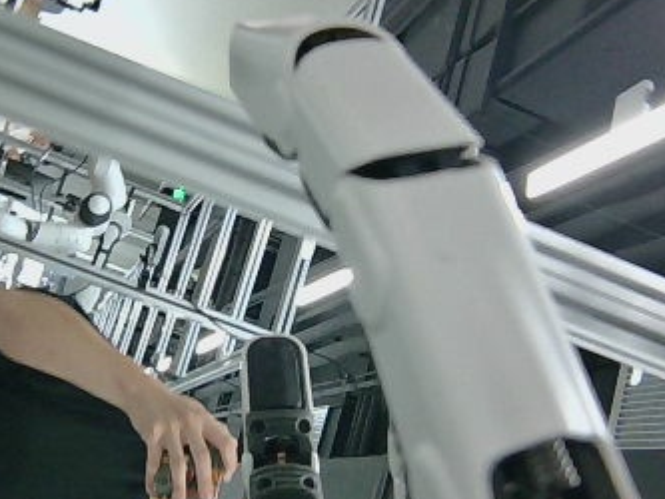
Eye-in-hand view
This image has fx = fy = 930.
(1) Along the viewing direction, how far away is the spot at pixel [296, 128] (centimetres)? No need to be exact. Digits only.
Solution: 17
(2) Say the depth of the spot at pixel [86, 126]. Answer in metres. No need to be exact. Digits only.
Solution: 0.56
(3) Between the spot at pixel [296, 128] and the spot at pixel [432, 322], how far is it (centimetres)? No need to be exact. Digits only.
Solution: 5
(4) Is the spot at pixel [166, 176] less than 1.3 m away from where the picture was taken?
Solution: yes
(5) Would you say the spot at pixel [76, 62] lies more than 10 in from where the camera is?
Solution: yes
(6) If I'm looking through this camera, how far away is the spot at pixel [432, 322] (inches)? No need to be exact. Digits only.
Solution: 5
